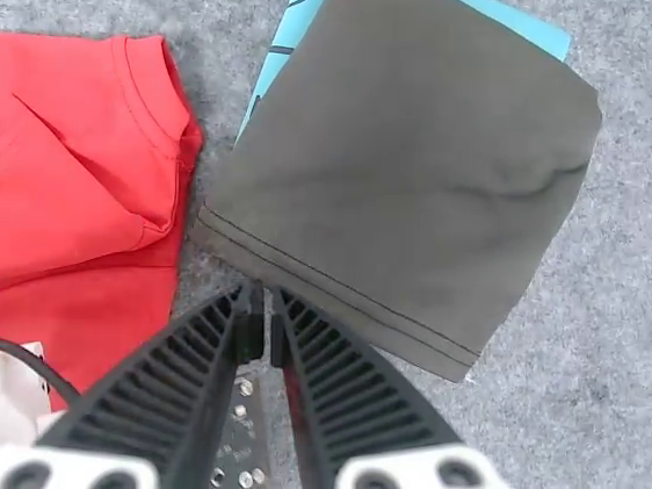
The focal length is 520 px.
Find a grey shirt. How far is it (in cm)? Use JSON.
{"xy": [406, 187], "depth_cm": 25.6}
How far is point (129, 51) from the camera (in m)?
0.254
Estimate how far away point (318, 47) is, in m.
0.255
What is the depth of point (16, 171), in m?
0.255
